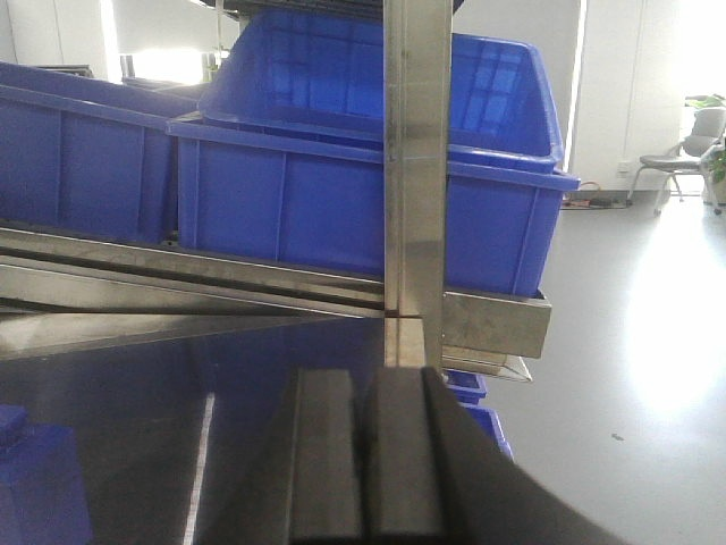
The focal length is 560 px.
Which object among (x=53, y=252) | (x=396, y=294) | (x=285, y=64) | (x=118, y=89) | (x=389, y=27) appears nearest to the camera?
(x=389, y=27)

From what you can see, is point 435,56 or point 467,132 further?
point 467,132

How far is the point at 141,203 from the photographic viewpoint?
73.3 cm

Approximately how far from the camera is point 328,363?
507 mm

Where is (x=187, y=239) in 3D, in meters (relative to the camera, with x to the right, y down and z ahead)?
(-0.213, -0.017, 0.685)

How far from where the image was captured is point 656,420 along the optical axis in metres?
1.76

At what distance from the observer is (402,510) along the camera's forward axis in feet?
0.26

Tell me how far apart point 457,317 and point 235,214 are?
0.29m

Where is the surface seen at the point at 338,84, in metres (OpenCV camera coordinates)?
(-0.040, -0.277, 0.924)

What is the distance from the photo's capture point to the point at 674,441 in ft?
5.43

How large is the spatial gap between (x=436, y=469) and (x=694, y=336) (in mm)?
2660

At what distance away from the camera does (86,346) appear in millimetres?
545

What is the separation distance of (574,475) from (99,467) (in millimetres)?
1433

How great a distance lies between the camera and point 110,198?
72.8cm

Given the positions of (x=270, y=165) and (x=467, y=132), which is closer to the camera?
(x=270, y=165)

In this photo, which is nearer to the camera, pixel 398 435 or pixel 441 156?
pixel 398 435

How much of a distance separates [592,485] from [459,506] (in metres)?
1.61

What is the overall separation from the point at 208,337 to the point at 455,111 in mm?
584

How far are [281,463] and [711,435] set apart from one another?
197.7 cm

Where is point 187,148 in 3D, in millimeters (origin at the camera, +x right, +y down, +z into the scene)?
(-202, -121, 650)

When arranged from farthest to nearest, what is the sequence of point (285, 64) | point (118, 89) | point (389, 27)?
1. point (285, 64)
2. point (118, 89)
3. point (389, 27)

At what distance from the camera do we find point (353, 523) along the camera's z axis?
7.6 cm

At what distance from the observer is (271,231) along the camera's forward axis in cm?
67.9
